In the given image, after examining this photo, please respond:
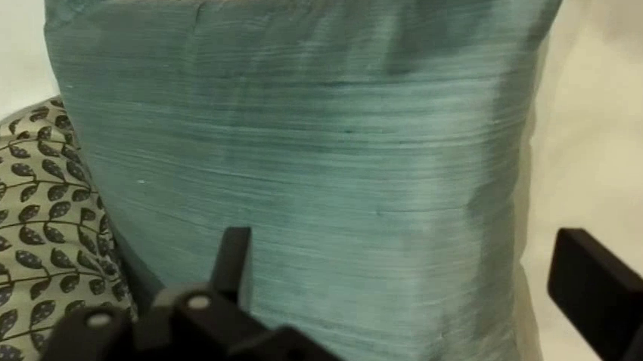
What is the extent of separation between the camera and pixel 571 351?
0.404 meters

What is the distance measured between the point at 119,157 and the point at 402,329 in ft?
0.720

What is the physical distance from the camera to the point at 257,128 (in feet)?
0.973

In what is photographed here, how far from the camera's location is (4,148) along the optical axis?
0.434 meters

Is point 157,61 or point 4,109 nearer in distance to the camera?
point 157,61

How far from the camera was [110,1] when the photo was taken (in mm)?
407

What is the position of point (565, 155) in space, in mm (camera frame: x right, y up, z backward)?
(143, 14, -335)

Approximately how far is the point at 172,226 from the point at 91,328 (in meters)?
0.262

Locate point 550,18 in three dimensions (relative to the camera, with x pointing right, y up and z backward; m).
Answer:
(0.099, 0.070, -0.248)

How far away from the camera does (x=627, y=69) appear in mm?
310

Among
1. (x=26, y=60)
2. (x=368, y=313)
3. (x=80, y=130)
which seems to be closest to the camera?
(x=368, y=313)

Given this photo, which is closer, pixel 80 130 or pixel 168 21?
pixel 168 21

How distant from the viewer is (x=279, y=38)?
0.302 meters

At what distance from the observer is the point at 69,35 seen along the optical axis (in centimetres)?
39.5

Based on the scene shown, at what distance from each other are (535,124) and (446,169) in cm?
9.4

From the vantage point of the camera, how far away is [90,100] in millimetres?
382

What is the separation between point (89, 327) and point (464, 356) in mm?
260

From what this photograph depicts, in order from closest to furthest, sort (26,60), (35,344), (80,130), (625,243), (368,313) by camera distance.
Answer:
(368,313), (35,344), (625,243), (80,130), (26,60)

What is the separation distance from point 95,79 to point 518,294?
321mm

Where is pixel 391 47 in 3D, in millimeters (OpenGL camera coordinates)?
(32, 62, -261)

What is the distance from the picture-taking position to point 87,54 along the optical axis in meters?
0.381

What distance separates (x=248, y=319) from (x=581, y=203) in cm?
29.9

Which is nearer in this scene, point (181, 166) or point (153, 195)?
point (181, 166)
